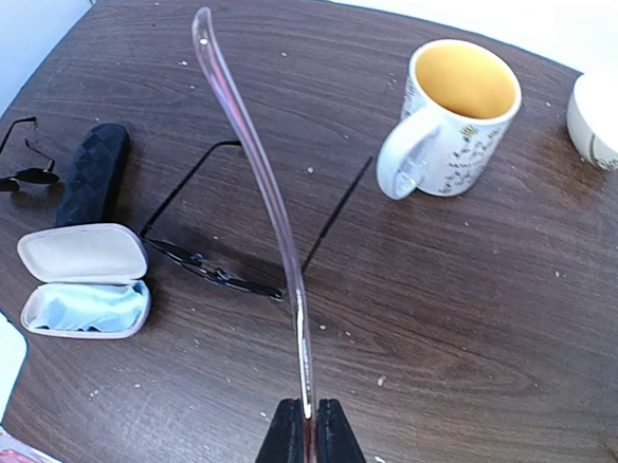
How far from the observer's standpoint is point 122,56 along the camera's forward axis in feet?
1.507

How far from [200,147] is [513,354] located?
37.5cm

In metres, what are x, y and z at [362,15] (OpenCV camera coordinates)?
(0.076, -0.302, 0.436)

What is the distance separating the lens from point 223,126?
38.1 cm

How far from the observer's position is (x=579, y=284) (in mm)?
281

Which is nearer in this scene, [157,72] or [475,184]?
[475,184]

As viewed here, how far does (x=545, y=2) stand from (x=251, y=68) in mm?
410

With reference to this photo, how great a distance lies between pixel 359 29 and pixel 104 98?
0.367m

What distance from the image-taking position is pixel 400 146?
0.773 ft

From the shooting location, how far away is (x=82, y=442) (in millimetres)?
267

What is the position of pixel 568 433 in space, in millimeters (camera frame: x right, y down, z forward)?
(237, 187, 232)

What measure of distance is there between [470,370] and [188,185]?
12.69 inches

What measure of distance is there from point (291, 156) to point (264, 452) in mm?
316

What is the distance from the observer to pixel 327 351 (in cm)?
28.7

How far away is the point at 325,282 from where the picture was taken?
1.013 ft

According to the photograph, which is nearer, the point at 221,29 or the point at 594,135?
the point at 594,135

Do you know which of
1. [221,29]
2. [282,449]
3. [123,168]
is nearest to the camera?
[282,449]

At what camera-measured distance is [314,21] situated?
437 mm

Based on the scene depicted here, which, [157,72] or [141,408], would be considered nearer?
[141,408]

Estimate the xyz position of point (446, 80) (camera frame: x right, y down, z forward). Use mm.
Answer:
(117, -128, 273)

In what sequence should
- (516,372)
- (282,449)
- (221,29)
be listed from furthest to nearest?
(221,29) > (516,372) > (282,449)

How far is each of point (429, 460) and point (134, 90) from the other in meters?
0.539

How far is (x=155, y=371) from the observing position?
0.291m
